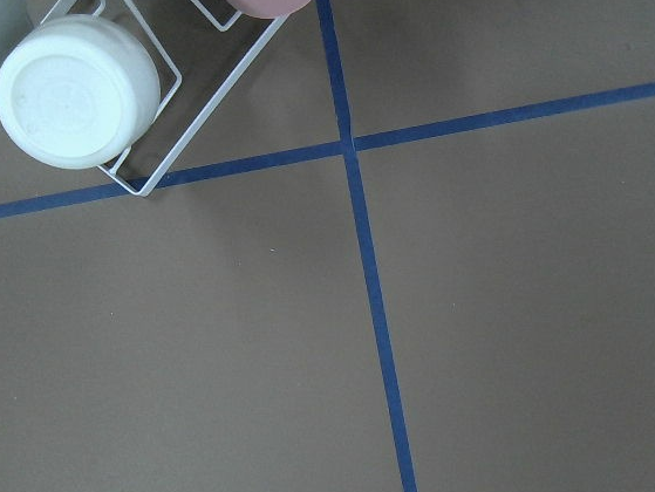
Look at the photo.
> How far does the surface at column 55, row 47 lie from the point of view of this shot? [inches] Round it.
Close to 9 in.
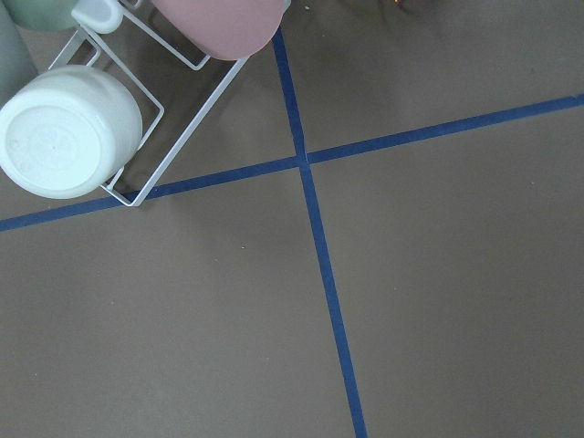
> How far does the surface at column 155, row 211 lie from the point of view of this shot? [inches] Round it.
Close to 15 in.
